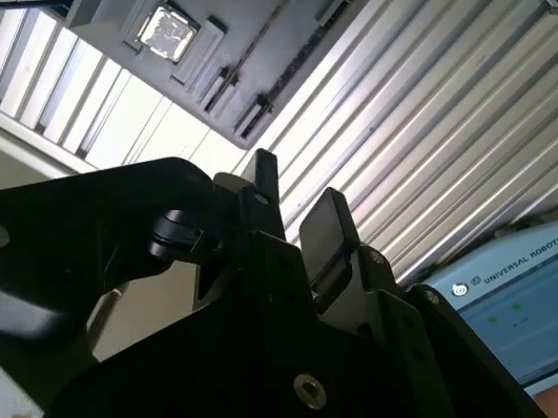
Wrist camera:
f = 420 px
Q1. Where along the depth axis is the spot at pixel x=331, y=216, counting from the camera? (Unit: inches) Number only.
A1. 5.5

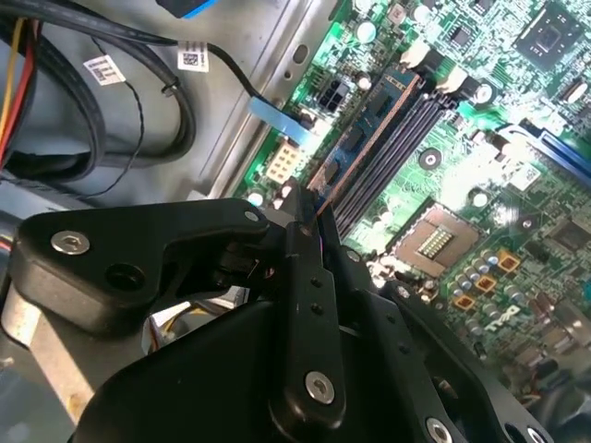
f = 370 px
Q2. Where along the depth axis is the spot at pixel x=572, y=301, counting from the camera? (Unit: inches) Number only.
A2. 9.3

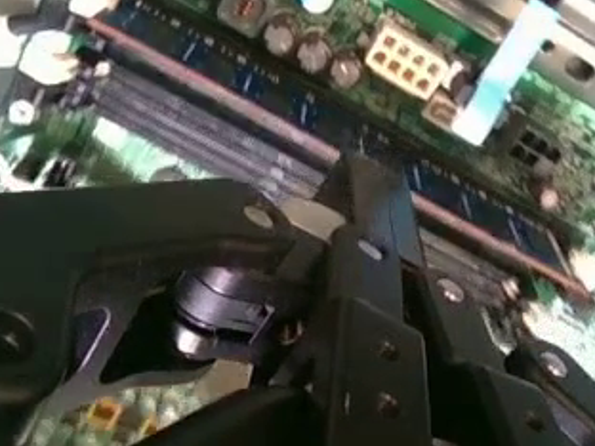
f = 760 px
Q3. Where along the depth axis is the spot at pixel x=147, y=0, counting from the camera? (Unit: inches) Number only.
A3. 7.3

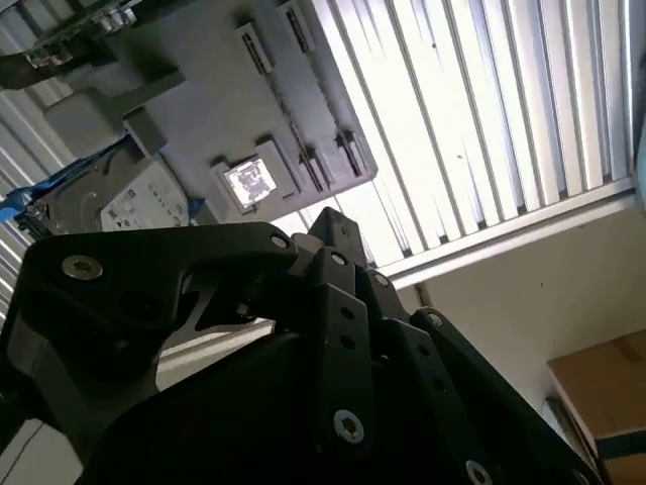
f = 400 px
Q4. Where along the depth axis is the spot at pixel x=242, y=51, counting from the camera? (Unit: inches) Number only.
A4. 12.3

